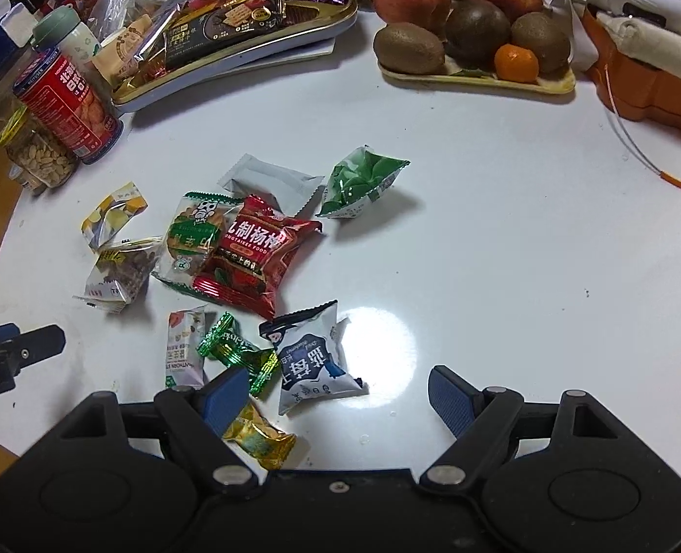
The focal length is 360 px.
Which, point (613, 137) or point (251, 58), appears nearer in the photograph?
point (613, 137)

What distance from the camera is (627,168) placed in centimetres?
22.0

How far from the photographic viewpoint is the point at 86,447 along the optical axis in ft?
0.175

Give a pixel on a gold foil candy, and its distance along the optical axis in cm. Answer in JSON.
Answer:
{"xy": [260, 438], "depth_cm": 18.8}

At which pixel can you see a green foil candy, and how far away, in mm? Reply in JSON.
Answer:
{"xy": [235, 352], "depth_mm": 212}

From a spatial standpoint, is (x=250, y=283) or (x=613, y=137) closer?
(x=250, y=283)

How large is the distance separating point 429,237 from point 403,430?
123 millimetres

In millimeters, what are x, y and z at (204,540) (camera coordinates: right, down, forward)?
(-19, 38, 39)

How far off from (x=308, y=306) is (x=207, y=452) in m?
0.173

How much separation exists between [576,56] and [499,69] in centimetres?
9.1

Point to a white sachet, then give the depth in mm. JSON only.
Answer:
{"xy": [274, 179], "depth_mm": 253}

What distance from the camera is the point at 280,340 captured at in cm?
19.9

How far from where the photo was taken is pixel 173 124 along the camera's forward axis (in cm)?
35.2

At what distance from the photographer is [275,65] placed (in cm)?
34.6

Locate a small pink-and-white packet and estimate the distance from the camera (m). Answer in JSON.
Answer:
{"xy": [184, 347], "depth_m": 0.222}

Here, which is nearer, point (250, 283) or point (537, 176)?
point (250, 283)

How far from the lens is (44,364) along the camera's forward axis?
26.9cm

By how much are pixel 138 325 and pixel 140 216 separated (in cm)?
11.2

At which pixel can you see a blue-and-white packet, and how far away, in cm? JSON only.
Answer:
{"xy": [311, 362], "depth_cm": 19.0}

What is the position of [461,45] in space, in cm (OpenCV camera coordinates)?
(10.9, -20.9, 26.7)

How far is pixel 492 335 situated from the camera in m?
0.201

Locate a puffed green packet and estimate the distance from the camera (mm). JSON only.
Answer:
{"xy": [361, 182], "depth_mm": 226}

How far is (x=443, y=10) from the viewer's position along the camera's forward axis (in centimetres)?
28.6
